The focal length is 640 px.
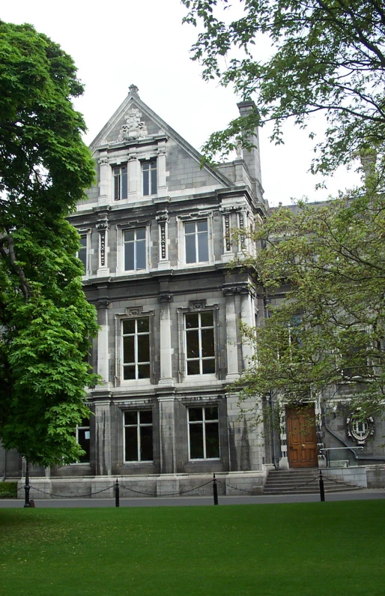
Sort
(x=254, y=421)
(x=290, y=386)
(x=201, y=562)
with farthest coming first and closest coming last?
(x=254, y=421) → (x=290, y=386) → (x=201, y=562)

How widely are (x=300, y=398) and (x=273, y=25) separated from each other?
11221mm

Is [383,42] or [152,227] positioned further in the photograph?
[152,227]

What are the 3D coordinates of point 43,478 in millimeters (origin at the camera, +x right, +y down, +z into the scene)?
(-6748, 8192, 29031)

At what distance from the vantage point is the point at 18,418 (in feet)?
47.5

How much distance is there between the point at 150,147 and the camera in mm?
31766

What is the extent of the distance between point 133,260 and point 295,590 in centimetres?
2367

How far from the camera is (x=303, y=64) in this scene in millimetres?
12328

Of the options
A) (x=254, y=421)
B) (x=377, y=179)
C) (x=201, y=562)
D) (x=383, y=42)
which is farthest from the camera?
(x=254, y=421)

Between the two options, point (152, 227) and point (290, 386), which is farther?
point (152, 227)

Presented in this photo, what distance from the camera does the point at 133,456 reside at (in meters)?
28.8

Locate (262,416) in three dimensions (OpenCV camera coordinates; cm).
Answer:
(307, 519, 2806)

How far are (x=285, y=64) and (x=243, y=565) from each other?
9.14 meters

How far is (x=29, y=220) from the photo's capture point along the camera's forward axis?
53.1 feet

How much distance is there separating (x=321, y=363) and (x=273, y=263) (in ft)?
12.1

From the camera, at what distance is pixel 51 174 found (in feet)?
52.7

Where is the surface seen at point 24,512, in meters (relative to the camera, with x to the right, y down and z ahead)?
(-4.99, 6.35, 18.97)

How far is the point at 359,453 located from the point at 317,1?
20.5 metres

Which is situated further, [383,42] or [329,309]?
[329,309]

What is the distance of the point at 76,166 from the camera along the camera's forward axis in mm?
15820

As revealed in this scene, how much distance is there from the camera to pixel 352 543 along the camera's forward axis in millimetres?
11453

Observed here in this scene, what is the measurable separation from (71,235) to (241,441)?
13.3m

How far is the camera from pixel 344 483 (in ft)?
86.0
